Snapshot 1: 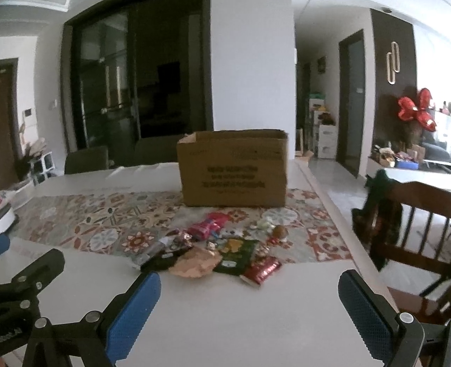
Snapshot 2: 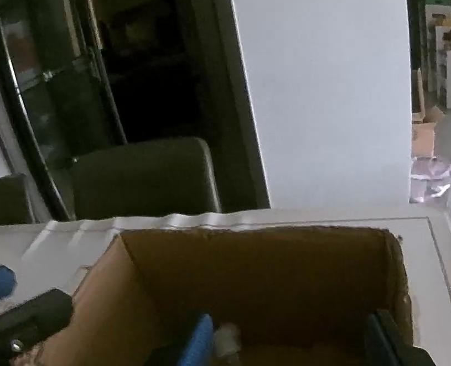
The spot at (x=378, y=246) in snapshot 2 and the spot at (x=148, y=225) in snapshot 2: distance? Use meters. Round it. 0.5 m
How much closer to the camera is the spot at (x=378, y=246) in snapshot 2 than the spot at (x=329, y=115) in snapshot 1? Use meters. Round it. 3.2 m
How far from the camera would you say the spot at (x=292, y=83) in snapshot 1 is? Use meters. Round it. 1.4 m
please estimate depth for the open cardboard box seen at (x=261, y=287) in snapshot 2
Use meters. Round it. 0.3 m
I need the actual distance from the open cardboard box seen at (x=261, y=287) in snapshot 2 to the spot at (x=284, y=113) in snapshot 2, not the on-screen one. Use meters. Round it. 1.1 m
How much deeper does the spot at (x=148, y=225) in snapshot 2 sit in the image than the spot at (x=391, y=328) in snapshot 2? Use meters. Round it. 0.5 m
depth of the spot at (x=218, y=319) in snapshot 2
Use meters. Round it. 0.3 m
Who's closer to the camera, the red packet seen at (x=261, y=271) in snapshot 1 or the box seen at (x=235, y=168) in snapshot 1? The red packet
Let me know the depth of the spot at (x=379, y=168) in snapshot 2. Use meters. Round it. 1.2 m
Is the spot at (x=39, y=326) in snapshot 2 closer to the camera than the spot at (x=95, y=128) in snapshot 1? Yes
